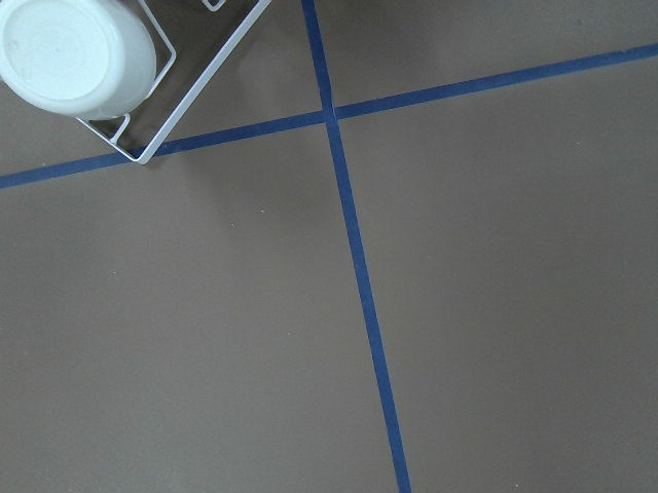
The depth of the spot at (77,394) is 385 mm.
The photo places the spot at (526,59) at a depth of 371 mm.
A string stretched from the spot at (142,432) to the spot at (77,394) would measure 61 mm.
The distance from the camera to the spot at (142,432) is 386 mm.
The spot at (637,181) is at a depth of 374 mm.
The real-world distance between the spot at (149,233) and the spot at (89,381) is approximately 129 mm.
